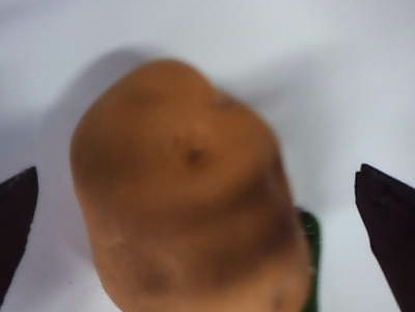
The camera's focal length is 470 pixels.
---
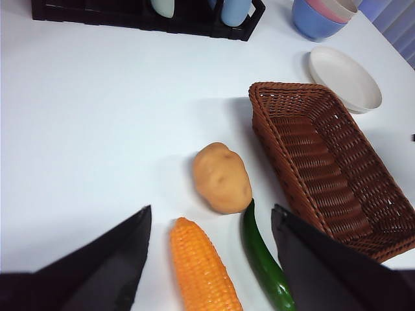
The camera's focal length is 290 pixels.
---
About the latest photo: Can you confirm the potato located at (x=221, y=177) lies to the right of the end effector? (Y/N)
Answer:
Y
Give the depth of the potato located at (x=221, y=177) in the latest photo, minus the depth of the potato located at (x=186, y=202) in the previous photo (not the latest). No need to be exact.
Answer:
21 cm
